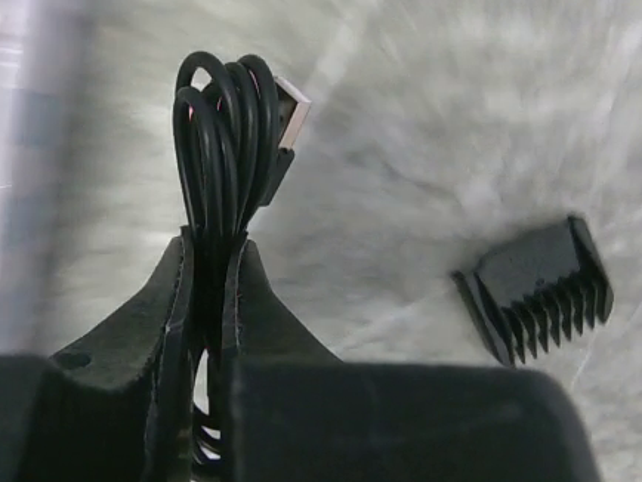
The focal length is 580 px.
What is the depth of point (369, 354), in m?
0.21
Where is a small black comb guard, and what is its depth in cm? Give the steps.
Pixel: (539, 290)
Edges: (476, 321), (601, 261)
Apparent size = √((601 - 476)² + (321 - 261)²) = 139 px
Actual size ≈ 4.8 cm
Depth = focal length × actual size / apparent size = 580 × 4.8 / 139 = 20.0 cm
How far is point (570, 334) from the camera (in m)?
0.21
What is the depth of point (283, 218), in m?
0.20
